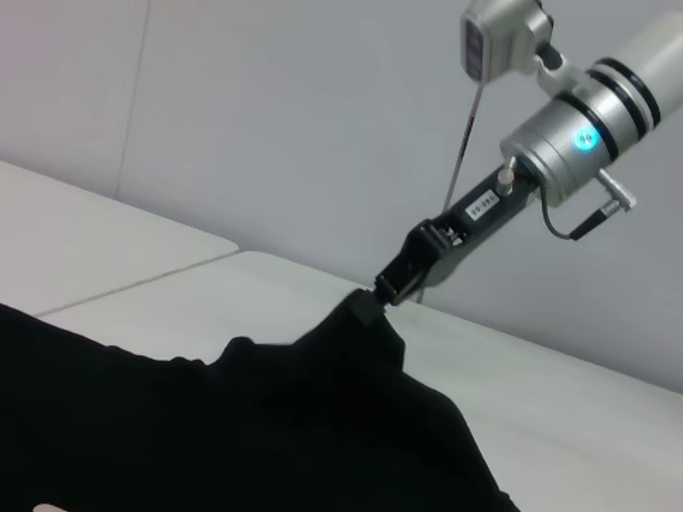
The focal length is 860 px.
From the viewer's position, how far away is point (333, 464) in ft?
1.567

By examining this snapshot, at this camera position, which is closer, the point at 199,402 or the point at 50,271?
the point at 199,402

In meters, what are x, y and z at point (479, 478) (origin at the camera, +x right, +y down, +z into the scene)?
(0.079, 0.129, 0.497)

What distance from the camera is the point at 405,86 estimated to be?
810mm

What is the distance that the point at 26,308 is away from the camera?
59.4 cm

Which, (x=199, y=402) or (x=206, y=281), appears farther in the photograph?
(x=206, y=281)

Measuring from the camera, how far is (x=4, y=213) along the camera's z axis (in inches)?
30.94

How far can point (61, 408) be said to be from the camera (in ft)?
1.540

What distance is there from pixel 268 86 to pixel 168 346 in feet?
1.149

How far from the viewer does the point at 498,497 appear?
1.604 feet

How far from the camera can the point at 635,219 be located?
2.542ft

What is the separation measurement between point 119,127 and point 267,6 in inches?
8.30

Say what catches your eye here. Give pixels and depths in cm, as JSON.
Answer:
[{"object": "pale wall", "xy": [304, 57], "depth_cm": 83.6}]

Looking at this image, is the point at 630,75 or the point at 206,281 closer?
the point at 630,75

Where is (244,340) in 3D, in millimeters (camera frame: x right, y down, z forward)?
(-67, 59, 590)

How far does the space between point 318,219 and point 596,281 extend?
27.3 centimetres

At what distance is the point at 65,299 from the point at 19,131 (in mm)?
398

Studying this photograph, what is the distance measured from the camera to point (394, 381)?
52.9 cm
